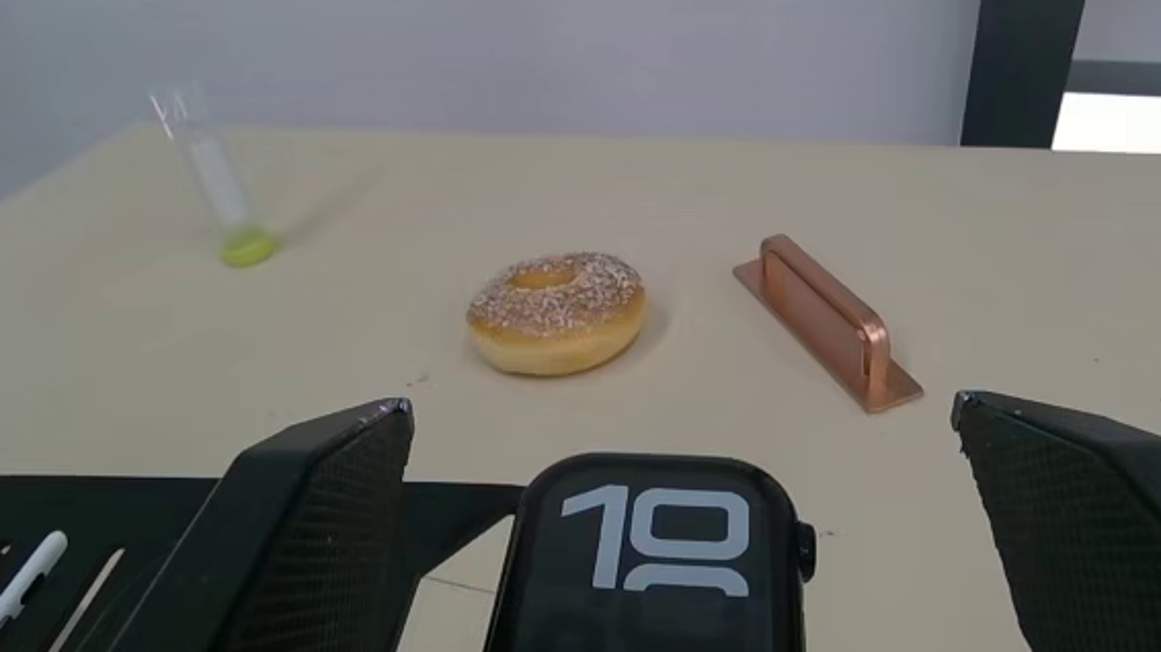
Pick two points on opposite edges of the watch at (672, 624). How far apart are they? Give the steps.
Actual span ~ 3.4 cm
Edges: (493, 612), (802, 634)
Span in the image = sqrt((802 - 493)**2 + (634 - 612)**2) = 310 px
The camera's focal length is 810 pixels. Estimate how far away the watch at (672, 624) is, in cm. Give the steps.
Depth = focal length * actual span / span in the image = 810 * 3.4 / 310 = 8.9 cm
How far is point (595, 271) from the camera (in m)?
0.415
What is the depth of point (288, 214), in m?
0.584
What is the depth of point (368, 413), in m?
0.094
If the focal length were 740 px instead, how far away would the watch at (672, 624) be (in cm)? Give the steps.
Depth = focal length * actual span / span in the image = 740 * 3.4 / 310 = 8.1 cm
